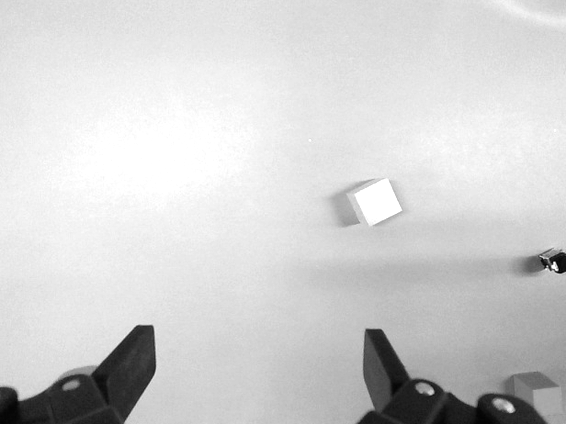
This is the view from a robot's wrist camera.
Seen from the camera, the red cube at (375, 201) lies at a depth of 56.8 cm.
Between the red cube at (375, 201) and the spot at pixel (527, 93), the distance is 34.2 cm.
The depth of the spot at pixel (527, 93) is 61.9 cm.
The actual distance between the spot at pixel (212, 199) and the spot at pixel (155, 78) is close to 22.8 cm.
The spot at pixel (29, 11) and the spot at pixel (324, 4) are 49.4 cm apart.
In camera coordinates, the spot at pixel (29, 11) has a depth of 59.1 cm.
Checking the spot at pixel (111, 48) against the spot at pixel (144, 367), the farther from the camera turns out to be the spot at pixel (111, 48).
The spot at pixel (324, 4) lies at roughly 60.1 cm from the camera.
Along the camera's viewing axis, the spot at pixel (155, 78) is 60.4 cm out.
